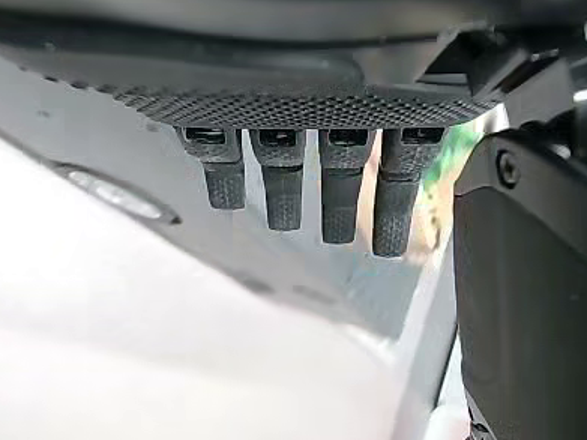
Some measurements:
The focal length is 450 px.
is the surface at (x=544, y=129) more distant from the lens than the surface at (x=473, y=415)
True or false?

false

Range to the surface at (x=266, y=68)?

6.5 centimetres

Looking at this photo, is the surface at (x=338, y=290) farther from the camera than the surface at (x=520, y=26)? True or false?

true

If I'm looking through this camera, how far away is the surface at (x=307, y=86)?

7.2 centimetres

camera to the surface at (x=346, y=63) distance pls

6.3 centimetres

